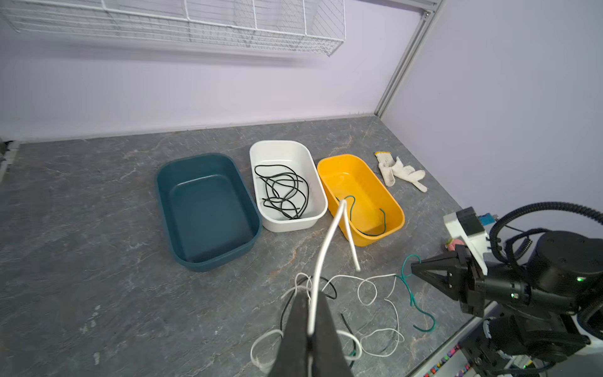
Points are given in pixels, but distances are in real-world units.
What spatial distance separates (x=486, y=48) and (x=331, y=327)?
0.878m

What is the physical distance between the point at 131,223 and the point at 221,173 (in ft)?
0.672

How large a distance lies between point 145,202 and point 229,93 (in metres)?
0.369

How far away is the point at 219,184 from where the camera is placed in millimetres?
531

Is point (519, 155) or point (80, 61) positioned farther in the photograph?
point (519, 155)

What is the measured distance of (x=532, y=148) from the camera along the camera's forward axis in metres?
0.581

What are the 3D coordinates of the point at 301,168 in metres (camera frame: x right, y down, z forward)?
(-0.012, -0.046, 0.616)

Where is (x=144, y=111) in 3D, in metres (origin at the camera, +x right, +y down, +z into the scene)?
(-0.439, -0.189, 0.578)

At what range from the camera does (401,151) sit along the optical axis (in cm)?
82.2

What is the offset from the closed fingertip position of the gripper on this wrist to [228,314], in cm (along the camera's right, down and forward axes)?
(-13.7, 16.4, 28.4)

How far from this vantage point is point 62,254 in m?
0.375

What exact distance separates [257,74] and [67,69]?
0.420 meters

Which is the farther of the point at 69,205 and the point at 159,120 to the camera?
the point at 159,120

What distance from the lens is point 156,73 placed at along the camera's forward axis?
1.745 feet

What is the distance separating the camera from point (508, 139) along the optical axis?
0.619m

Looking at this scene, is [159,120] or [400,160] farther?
[400,160]

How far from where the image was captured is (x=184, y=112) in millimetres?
624

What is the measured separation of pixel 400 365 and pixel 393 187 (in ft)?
1.427

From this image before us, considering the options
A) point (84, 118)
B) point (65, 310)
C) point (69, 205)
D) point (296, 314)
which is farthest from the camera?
point (84, 118)

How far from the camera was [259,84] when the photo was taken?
2.189 feet

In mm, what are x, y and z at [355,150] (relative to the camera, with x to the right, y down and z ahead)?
(181, -118, 761)

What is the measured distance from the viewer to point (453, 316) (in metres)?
0.472

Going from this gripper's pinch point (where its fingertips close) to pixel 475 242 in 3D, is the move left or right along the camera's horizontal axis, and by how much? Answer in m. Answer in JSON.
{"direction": "right", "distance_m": 0.267}

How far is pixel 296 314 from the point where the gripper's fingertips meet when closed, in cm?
1.7

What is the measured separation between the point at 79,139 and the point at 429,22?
1.098 metres

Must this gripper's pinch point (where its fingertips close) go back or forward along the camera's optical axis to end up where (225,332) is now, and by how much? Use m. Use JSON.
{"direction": "forward", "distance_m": 0.267}

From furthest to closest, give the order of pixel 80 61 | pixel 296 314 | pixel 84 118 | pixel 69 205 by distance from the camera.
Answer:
1. pixel 84 118
2. pixel 80 61
3. pixel 69 205
4. pixel 296 314
